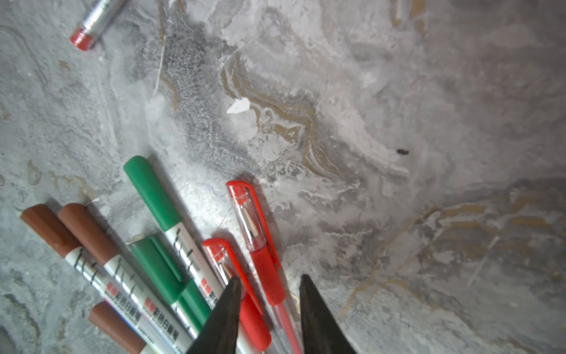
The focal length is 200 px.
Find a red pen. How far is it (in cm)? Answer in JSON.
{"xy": [248, 209], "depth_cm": 10.5}
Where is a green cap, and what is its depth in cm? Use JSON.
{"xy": [138, 170], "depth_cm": 11.0}
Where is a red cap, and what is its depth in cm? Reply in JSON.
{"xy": [81, 39], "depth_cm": 10.8}
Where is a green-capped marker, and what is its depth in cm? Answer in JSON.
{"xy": [181, 295], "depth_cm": 11.7}
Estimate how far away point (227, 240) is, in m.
0.116
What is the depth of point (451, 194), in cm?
9.1
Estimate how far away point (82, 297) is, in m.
0.145
